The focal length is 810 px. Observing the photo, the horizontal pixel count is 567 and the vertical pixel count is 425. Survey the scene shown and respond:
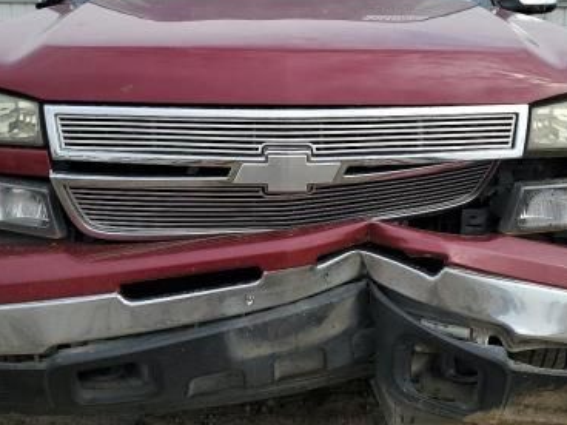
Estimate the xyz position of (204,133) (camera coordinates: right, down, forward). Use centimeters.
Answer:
(-18, -18, 180)

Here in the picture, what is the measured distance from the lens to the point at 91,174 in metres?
1.86

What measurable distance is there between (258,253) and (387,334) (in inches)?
14.1

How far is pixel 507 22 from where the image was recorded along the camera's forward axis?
2.48 m

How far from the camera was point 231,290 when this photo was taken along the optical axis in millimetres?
1836

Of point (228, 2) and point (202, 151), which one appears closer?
point (202, 151)

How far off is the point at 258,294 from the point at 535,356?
68 centimetres

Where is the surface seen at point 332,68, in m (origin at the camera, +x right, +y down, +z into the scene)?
(0.11, -0.33, 1.83)

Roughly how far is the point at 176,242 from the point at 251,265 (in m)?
0.19

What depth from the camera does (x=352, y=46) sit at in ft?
6.23

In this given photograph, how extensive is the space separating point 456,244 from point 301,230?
1.17 ft

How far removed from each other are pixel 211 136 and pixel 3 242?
1.87 feet

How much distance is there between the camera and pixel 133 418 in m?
2.63

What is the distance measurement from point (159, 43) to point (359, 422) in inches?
53.8

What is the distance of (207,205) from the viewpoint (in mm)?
1878

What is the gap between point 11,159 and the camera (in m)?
1.89

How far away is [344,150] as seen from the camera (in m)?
1.83

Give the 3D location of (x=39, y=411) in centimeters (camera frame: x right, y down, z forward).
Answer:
(-58, 47, 196)

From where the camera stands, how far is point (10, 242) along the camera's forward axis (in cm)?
193

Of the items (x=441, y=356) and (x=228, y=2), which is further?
(x=228, y=2)
